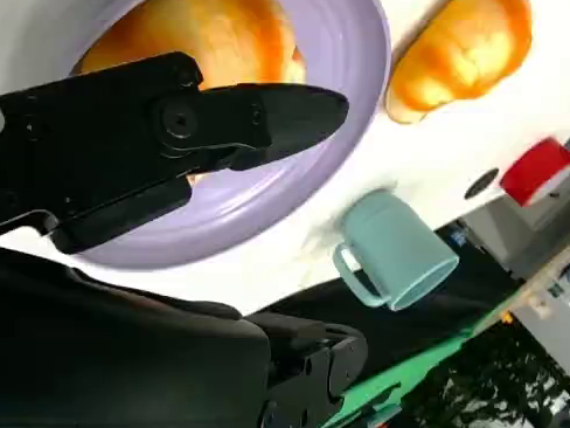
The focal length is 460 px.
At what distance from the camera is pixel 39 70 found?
17.6 cm

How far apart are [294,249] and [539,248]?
1.827m

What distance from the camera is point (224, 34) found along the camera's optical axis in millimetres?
163

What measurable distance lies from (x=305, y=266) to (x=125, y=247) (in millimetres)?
258

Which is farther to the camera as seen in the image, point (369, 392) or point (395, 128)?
point (369, 392)

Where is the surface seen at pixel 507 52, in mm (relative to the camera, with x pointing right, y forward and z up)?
(136, 282, 99)

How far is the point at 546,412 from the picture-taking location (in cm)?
358.1

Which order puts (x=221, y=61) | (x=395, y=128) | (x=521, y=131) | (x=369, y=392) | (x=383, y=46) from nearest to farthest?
(x=221, y=61) < (x=383, y=46) < (x=395, y=128) < (x=521, y=131) < (x=369, y=392)

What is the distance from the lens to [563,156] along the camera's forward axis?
618mm

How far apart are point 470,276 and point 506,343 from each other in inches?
122.23

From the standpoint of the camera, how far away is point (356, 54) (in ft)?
0.838

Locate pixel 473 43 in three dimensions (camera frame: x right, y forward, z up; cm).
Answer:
(11.2, 27.6, 10.1)

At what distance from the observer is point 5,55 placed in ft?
0.542

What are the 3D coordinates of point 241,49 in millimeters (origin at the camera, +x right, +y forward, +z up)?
(-16, 167, 59)

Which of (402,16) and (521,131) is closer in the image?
(402,16)

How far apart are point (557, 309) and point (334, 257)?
80.66 inches

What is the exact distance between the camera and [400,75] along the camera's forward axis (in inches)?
11.83

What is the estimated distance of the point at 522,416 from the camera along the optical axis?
141.17 inches

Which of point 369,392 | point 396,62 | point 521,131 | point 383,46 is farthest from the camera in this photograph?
point 369,392

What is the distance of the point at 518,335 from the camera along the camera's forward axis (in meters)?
3.566

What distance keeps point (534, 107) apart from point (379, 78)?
33.5 centimetres

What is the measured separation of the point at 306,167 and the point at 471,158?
0.288m

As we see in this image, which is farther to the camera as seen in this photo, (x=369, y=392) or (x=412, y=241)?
(x=369, y=392)
